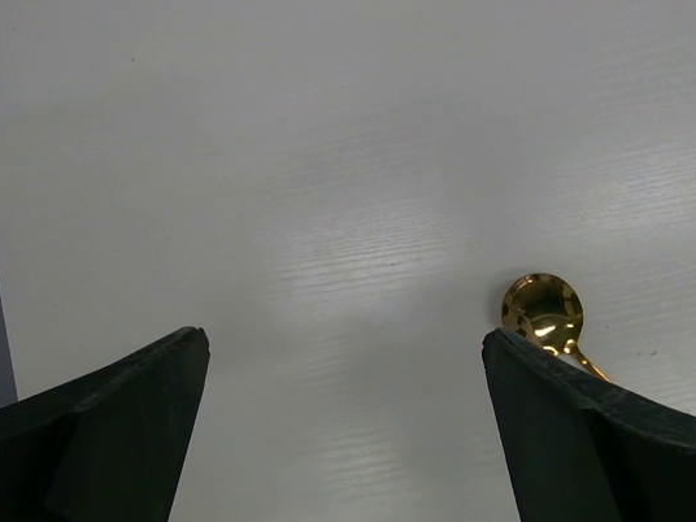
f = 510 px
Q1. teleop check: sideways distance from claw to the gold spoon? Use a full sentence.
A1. Lining my fingers up with the gold spoon takes a sideways move of 9.3 centimeters to the right.

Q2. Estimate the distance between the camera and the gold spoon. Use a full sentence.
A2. The gold spoon appears at a camera distance of 24.4 centimeters.

